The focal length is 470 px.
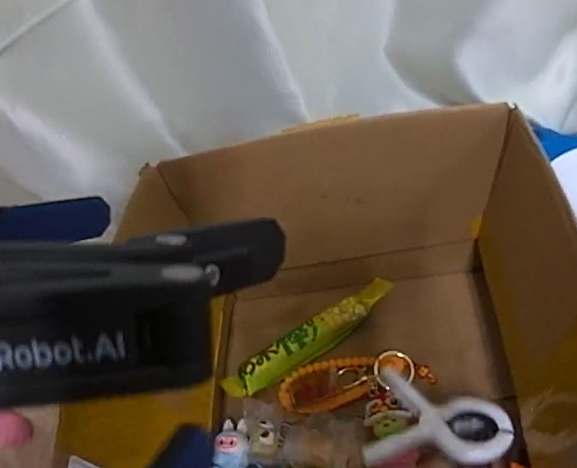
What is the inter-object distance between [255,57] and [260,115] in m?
0.048

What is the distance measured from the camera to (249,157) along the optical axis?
27.9 centimetres

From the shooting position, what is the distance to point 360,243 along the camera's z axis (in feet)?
1.061

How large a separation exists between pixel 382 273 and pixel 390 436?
0.127 metres

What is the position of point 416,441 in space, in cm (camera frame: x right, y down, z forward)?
(7.1, 12.0, 24.6)

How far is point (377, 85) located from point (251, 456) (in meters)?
0.292

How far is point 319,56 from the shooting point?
33.1 centimetres

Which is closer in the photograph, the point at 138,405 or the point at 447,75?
the point at 138,405

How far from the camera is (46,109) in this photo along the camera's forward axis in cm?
30.4

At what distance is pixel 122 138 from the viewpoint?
0.346 m

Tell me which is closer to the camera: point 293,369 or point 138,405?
point 138,405

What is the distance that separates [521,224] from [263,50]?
0.191 m

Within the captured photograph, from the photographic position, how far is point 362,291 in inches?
13.45

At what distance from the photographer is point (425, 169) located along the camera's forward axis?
27.6cm

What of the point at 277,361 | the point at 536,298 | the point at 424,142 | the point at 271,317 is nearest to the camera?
the point at 536,298

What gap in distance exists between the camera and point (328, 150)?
0.272 m

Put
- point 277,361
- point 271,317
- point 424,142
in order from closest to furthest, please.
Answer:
point 424,142 < point 277,361 < point 271,317

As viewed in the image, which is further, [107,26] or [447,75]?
[447,75]

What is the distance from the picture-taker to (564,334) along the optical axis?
180 mm

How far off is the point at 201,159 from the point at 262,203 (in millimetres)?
49

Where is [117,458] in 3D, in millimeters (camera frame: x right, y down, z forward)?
(-89, 104, 201)

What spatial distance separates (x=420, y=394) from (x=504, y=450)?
73 millimetres

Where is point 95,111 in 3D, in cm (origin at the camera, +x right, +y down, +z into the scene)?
(-14.7, -9.3, 32.4)
